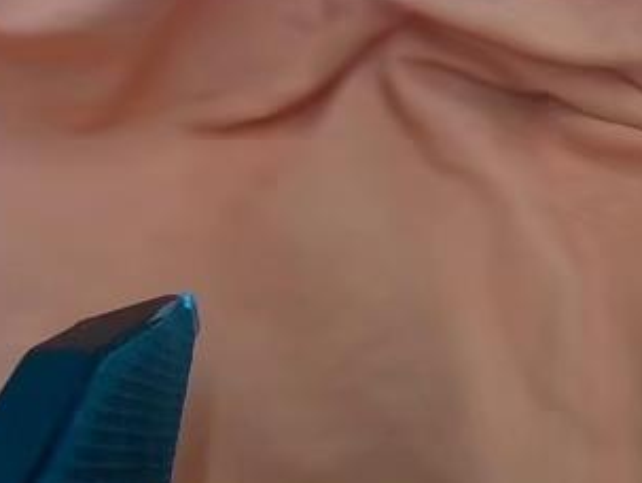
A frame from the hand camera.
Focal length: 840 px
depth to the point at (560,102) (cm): 13.8
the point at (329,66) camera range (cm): 14.0
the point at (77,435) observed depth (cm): 7.4
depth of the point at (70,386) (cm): 7.4
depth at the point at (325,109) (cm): 14.1
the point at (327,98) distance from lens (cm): 14.1
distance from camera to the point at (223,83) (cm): 14.2
